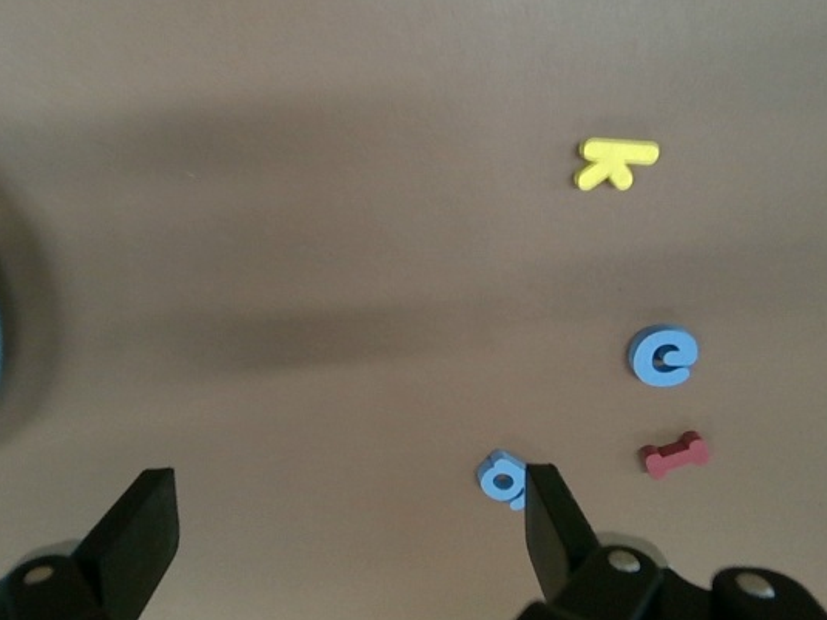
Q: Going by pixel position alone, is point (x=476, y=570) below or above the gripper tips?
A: In the frame, point (x=476, y=570) is below the gripper tips.
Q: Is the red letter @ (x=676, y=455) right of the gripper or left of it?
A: Right, no doubt.
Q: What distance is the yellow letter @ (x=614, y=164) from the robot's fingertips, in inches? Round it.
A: The fingertips are 7 in from the yellow letter @ (x=614, y=164).
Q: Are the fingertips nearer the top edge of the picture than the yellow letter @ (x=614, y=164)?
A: No.
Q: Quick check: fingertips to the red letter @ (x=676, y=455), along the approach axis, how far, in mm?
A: The red letter @ (x=676, y=455) is 142 mm ahead.
